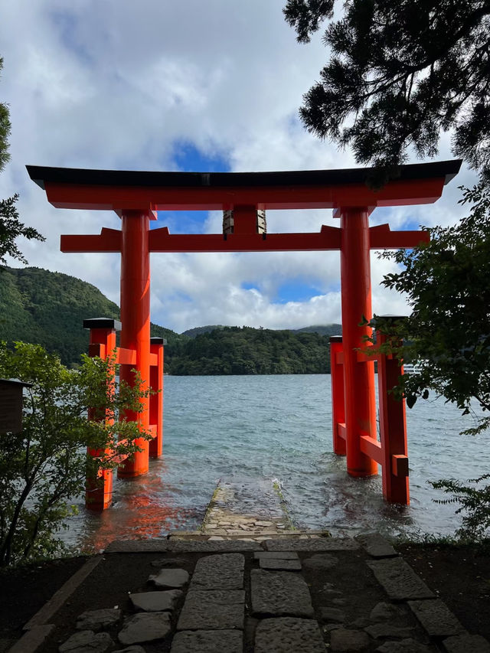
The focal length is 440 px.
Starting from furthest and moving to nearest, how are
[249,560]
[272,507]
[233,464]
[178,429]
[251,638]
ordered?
[178,429], [233,464], [272,507], [249,560], [251,638]

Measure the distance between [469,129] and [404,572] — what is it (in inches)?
127

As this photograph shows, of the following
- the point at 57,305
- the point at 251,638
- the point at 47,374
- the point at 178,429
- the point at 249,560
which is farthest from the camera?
the point at 57,305

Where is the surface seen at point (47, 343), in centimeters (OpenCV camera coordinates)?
(-1150, 98, 2589)

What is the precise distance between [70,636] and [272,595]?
105 centimetres

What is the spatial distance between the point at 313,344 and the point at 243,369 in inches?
265

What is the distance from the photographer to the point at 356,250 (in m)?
7.16

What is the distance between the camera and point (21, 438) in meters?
3.37

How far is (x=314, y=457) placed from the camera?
31.2 feet

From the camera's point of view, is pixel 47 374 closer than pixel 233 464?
Yes

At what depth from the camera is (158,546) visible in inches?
132

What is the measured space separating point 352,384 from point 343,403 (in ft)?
6.03

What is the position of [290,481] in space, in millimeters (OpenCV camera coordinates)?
(768, 2619, 7477)

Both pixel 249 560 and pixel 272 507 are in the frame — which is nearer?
pixel 249 560

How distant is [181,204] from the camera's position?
24.0 feet

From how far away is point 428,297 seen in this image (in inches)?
83.2

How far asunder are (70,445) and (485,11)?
4231mm

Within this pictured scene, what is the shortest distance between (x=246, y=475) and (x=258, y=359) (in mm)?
32629

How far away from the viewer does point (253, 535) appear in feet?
14.2

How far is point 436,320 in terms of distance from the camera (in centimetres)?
220

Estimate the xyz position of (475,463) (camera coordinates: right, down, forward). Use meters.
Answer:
(5.17, 3.08, 9.98)

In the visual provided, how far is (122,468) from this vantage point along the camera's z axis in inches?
277

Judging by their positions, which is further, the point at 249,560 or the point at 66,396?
the point at 66,396
